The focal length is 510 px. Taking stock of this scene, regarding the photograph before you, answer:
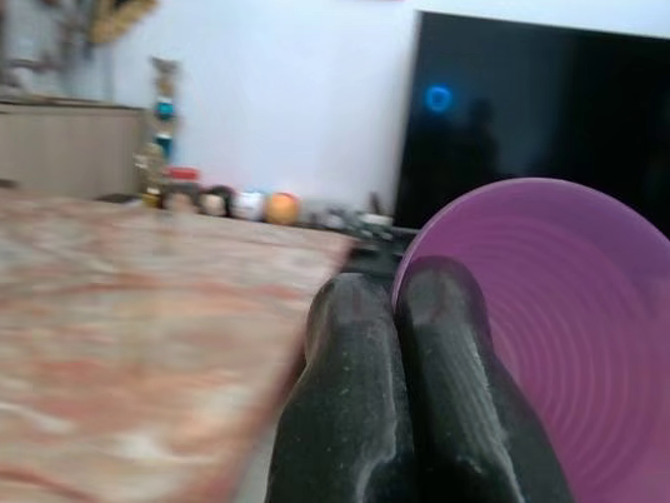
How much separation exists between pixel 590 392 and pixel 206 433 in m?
0.293

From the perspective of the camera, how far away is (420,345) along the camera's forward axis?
0.074 m

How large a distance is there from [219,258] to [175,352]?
32.9 centimetres

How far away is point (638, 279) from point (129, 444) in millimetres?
327

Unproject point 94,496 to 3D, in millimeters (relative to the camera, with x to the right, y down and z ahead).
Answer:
(-137, 140, 293)

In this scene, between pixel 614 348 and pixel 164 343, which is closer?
pixel 614 348

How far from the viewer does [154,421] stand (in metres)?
0.367

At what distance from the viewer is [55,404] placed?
1.230 ft

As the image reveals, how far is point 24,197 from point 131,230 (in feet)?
0.933

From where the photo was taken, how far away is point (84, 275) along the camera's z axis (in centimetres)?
62.1

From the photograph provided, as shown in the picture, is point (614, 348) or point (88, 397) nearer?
point (614, 348)

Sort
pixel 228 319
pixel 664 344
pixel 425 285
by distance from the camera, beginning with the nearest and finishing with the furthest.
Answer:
pixel 425 285, pixel 664 344, pixel 228 319

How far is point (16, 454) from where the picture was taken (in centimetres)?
32.2

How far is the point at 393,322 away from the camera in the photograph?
8.6cm

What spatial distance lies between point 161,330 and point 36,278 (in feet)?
0.651

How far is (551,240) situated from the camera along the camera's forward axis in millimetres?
130

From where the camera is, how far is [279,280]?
2.328 feet

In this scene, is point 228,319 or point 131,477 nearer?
point 131,477

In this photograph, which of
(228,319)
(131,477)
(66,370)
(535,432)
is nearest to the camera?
(535,432)

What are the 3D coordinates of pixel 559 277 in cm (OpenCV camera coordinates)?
(6.0, 0.7, 13.4)

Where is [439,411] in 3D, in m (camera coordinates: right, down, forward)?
(0.013, 0.020, 0.063)

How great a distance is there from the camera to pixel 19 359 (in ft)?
1.405

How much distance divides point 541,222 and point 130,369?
39.1cm
